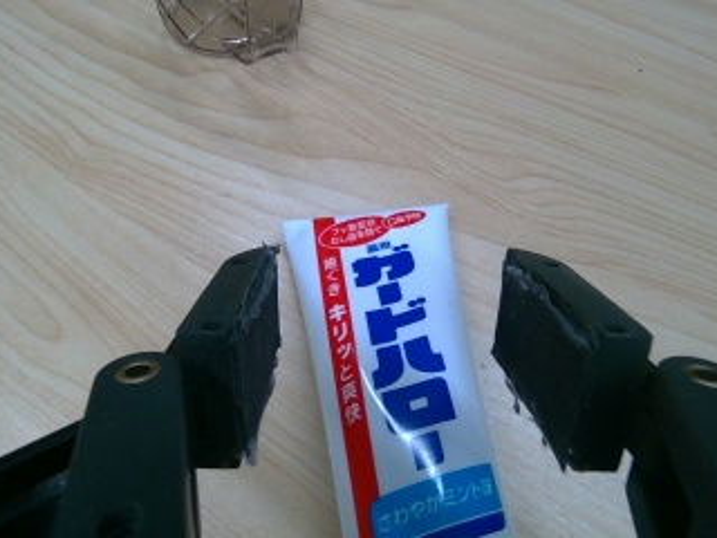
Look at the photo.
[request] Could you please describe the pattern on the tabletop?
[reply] The tabletop has a light wood-grain pattern.
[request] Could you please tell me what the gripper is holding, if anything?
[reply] The gripper isn't holding anything; its jaws are open on either side of a tube.
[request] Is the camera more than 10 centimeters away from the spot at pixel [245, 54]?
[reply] Yes.
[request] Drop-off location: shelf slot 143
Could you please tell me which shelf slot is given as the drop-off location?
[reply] The drop-off location is shelf slot 143.
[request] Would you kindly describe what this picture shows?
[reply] A white tube with a red stripe and blue Japanese lettering lies on a light wooden surface between two open black gripper jaws, with part of a wire-patterned object at the top edge.
